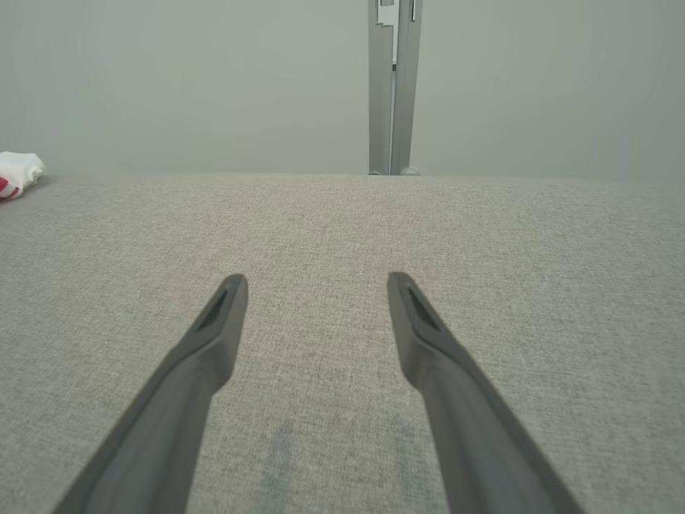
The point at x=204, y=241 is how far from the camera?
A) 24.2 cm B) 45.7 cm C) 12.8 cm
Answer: A
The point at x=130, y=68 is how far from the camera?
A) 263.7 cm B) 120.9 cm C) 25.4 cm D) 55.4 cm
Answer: D
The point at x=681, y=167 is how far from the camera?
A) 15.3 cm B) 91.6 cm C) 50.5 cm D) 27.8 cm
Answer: C
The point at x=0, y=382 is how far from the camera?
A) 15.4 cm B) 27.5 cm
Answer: A
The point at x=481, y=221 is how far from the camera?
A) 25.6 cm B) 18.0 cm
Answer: A
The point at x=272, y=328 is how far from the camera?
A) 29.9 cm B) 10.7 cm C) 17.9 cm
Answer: C
